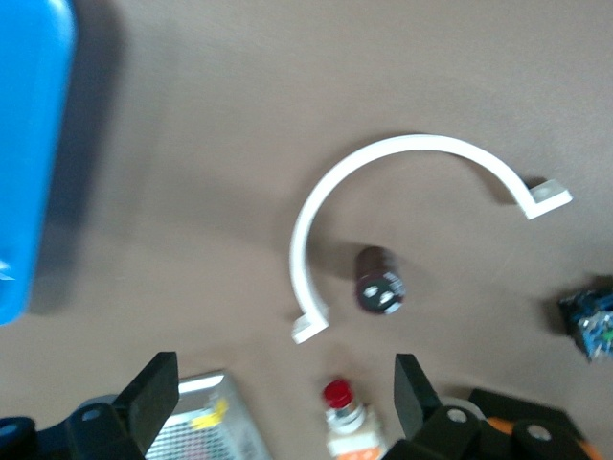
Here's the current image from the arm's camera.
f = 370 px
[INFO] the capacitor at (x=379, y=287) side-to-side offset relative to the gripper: Right: 52 mm.
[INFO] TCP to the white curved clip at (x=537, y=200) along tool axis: 59 mm.
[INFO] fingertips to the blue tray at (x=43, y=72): 219 mm.
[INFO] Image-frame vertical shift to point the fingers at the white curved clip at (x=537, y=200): Up.
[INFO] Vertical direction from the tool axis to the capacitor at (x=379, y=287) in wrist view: Up.
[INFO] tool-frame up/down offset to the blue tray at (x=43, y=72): Up: 151 mm.
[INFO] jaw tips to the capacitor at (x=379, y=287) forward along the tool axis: 57 mm.
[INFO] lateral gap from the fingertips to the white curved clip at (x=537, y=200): Right: 144 mm.
